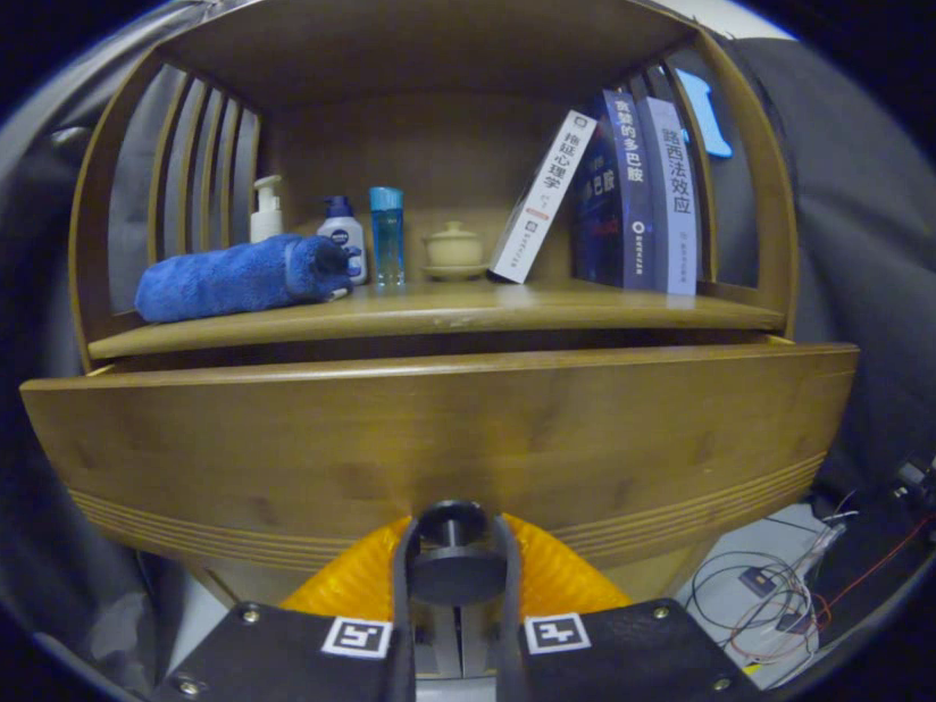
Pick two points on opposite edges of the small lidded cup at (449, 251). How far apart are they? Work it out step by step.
Physical size ≈ 6.6 cm
Endpoints: (426, 251), (483, 251)
Apparent size = 483 − 426 = 57 px
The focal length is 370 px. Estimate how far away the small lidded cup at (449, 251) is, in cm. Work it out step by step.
Depth = focal length × physical size / apparent size = 370 × 6.6 / 57 = 42.8 cm
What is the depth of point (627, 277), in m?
0.328
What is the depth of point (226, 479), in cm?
14.0
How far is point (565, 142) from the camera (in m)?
0.303
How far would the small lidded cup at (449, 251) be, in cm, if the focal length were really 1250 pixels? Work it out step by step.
Depth = focal length × physical size / apparent size = 1250 × 6.6 / 57 = 144.7 cm
